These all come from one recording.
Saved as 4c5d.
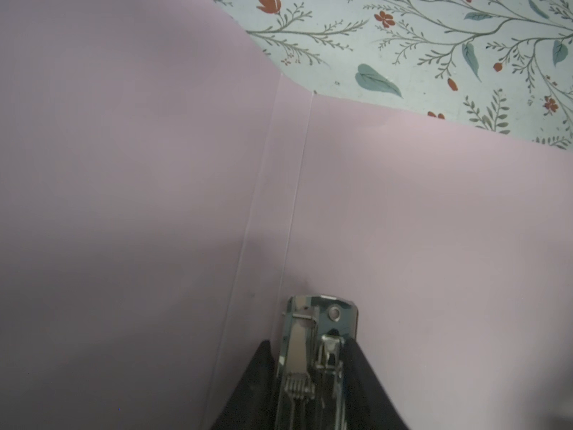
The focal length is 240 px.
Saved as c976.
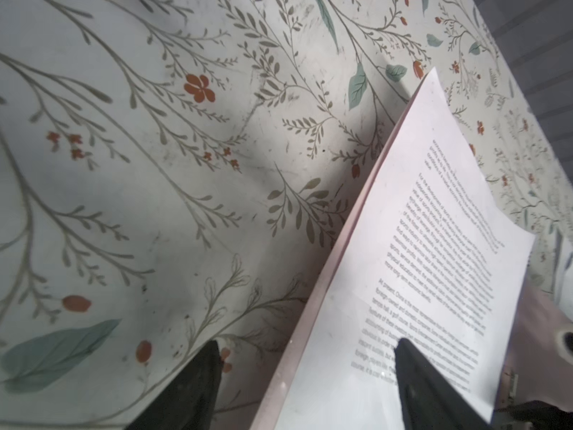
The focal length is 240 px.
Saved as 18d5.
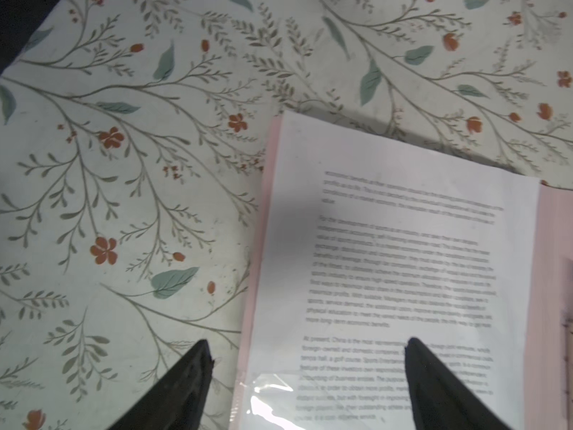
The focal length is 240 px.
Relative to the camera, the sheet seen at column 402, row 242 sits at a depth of 7.1 in.
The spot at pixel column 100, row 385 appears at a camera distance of 6.7 in.
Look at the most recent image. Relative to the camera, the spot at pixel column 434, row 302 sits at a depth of 6.8 in.
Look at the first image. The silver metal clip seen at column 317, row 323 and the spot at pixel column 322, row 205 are 2.0 in apart.
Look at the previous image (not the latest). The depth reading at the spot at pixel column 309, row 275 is 5.7 in.
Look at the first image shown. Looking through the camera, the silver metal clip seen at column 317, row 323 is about 3.8 in away.
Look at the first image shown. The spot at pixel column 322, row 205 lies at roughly 4.7 in from the camera.
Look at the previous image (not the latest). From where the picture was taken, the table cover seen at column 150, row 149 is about 4.6 in away.
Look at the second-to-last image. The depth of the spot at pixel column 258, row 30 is 5.8 in.
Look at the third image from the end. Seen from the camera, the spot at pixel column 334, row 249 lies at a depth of 4.5 in.
